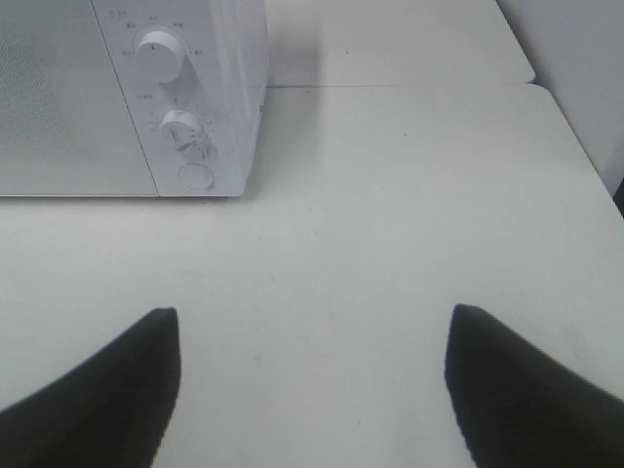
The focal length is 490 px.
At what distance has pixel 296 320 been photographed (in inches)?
17.29

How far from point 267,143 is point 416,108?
8.27 inches

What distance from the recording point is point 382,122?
2.108 ft

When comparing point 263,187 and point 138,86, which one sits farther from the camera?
point 263,187

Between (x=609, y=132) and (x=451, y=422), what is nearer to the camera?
(x=451, y=422)

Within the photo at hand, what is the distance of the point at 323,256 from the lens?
19.20 inches

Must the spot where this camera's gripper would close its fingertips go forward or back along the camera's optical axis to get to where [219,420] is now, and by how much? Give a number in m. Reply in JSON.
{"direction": "forward", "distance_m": 0.260}

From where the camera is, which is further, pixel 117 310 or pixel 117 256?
pixel 117 256

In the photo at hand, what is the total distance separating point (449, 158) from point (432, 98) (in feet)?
0.42

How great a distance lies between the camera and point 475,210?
1.732ft

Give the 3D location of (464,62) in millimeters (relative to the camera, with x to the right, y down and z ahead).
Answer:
(229, -228, 736)

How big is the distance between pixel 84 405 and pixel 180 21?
0.37 meters

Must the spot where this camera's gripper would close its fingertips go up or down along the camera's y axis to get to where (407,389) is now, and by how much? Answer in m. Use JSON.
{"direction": "down", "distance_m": 0.109}

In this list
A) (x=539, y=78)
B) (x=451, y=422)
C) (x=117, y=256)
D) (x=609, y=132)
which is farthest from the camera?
(x=539, y=78)

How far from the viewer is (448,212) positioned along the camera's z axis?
527 mm

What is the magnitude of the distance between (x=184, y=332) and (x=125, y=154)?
0.19 m

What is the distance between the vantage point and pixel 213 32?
39.6cm

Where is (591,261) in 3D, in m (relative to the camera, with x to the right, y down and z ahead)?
(0.271, 0.045, 0.477)

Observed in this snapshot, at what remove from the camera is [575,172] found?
0.57 m

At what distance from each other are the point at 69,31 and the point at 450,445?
1.437 feet

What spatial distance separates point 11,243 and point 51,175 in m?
0.08

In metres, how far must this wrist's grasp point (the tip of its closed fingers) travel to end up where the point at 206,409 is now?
0.30

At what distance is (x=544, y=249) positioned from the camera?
1.605 ft

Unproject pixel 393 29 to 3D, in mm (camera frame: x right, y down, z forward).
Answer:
(135, -308, 815)

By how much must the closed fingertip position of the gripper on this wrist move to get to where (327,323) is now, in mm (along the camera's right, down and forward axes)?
(13, 66, 316)

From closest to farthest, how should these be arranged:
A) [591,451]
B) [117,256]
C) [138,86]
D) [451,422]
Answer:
[591,451], [451,422], [138,86], [117,256]

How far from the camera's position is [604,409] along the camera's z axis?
0.07 m
